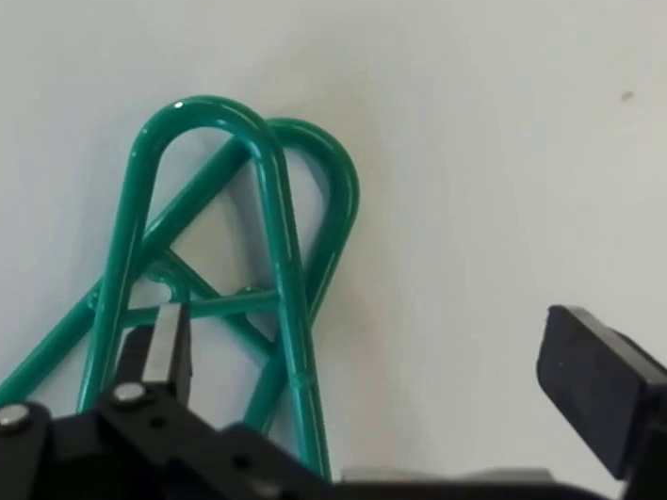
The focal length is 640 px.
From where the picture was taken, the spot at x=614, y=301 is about two hundred fifteen millimetres away.
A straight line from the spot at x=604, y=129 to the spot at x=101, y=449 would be one hundred seventy-two millimetres long.
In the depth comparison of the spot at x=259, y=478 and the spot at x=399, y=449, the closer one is the spot at x=259, y=478.
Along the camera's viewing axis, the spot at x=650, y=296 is two hundred fifteen millimetres out.
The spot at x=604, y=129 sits two hundred eight millimetres from the camera.
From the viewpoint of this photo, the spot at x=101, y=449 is one hundred three millimetres away.
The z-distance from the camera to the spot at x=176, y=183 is one hundred ninety-seven millimetres.
